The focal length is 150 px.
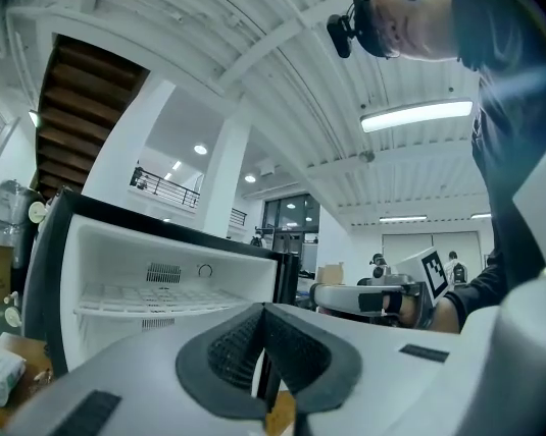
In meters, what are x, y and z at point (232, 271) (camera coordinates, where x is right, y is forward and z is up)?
(-0.120, 0.428, -0.158)

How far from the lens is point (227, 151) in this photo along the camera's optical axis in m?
1.319

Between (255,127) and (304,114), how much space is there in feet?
2.081

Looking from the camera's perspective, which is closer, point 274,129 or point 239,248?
point 239,248

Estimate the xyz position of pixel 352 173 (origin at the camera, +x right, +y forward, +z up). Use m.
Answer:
(1.494, 2.734, 0.844)

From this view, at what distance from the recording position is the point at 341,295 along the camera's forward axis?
6.93 inches

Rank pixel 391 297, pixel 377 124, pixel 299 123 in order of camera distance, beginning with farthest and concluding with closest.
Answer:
pixel 299 123
pixel 377 124
pixel 391 297

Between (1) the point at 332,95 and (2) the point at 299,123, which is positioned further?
(2) the point at 299,123

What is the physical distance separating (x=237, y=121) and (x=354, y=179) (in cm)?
245.8

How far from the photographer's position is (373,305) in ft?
0.519

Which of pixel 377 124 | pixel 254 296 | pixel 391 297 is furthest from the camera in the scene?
pixel 377 124

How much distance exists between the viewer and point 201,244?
21.3 centimetres

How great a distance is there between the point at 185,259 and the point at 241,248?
0.211 metres

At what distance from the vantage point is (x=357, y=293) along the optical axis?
168mm

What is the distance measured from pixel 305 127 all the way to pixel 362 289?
2243mm

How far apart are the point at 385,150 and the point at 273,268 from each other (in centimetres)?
258.3

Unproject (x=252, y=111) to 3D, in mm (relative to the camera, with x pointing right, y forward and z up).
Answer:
(-219, 1634, 1264)

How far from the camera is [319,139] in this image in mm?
2097

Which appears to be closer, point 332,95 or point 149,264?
point 149,264

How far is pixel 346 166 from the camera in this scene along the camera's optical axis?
7.664 feet

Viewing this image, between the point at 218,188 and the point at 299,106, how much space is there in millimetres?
1400

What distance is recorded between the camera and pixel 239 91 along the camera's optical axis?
1485 millimetres

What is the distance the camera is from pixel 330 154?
2.349 meters
